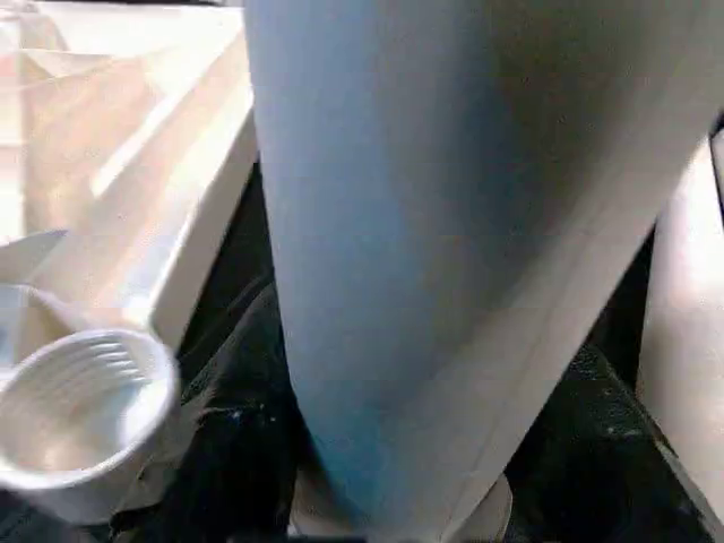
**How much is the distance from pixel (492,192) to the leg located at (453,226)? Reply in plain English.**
The real-world distance between pixel (492,192) and the leg located at (453,226) is approximately 0.2 inches.

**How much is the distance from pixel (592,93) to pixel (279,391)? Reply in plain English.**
The real-world distance between pixel (592,93) and pixel (279,391) is approximately 2.2 inches.

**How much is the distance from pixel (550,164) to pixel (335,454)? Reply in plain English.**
The real-world distance between pixel (550,164) and pixel (335,454) is approximately 2.1 inches.

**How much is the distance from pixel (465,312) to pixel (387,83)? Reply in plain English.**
The real-world distance between pixel (465,312) and pixel (387,83) is approximately 1.0 inches.

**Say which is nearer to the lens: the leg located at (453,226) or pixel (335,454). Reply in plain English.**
Looking at the leg located at (453,226) and pixel (335,454), the camera sits closer to the leg located at (453,226).

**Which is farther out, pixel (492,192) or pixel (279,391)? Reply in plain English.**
Out of pixel (492,192) and pixel (279,391), the one further from the camera is pixel (279,391).

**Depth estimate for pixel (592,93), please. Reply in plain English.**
From the viewpoint of this photo, pixel (592,93) is 1.4 inches away.

